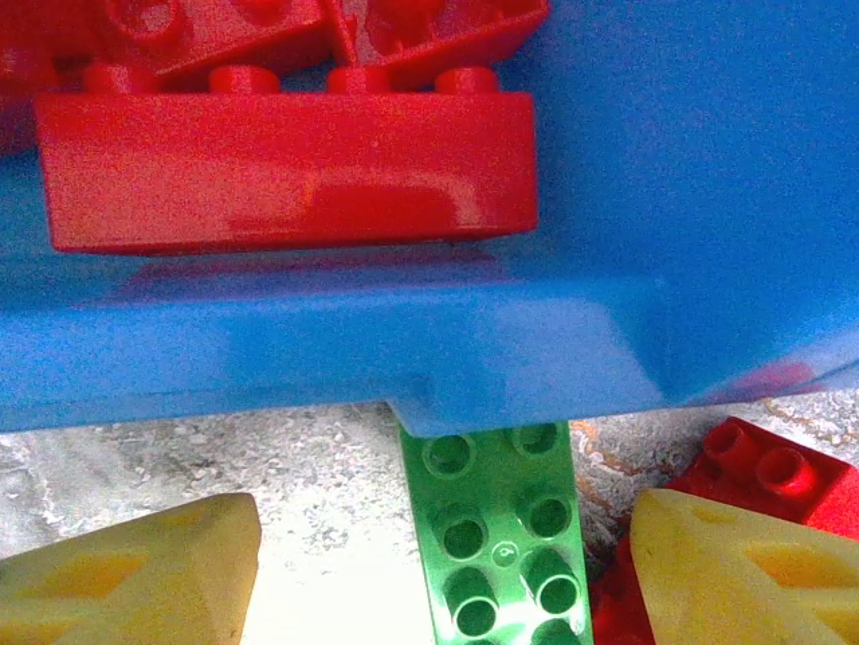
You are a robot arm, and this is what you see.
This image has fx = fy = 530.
Input: Suppose the long red lego near (x=282, y=168) got nudged directly toward the green lego near (x=497, y=538). Would it move to the right or left in the image?
Output: right
Input: After turning this image a quarter turn clockwise, is the long red lego near (x=282, y=168) below or above the green lego near (x=497, y=538)?
Output: above
